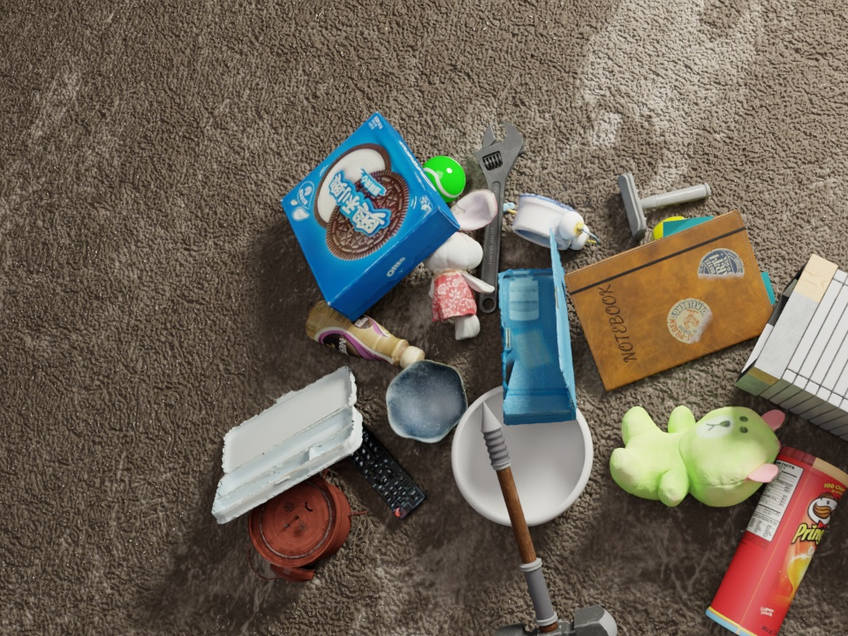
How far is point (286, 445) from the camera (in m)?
1.03
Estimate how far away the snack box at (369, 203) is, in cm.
110.2
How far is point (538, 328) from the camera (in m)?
0.95
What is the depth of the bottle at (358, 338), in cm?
110.2
